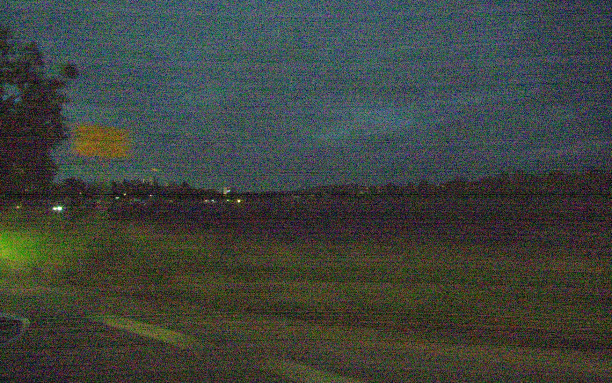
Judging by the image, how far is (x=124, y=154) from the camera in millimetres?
6646

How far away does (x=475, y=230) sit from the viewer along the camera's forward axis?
17215 millimetres

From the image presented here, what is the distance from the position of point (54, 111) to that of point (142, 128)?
12.8m

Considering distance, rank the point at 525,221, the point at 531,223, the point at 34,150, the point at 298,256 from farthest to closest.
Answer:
the point at 525,221, the point at 531,223, the point at 34,150, the point at 298,256

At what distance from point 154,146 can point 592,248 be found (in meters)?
12.3

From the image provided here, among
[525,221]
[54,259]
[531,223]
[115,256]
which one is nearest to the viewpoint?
[115,256]

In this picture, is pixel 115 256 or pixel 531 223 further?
pixel 531 223

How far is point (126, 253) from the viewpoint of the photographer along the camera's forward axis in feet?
17.8

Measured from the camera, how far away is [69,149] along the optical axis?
6.09 metres

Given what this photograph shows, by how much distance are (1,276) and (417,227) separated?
19489 mm

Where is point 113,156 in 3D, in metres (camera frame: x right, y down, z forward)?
(-4.00, -0.82, 6.51)

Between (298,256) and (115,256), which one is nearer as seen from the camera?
(115,256)

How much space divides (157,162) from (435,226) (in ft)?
57.7

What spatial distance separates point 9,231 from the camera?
23.5 ft

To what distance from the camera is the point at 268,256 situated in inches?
489

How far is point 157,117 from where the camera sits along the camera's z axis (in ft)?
23.0

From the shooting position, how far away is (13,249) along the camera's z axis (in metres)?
6.63

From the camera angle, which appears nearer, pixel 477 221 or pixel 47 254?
pixel 47 254

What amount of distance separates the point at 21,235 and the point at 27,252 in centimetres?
93

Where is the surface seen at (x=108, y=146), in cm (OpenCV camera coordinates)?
(-409, -102, 647)

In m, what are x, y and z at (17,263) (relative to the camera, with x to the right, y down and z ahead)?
(-5.74, 1.26, 6.21)

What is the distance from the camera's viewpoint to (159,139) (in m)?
6.90

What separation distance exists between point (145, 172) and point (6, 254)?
350 centimetres
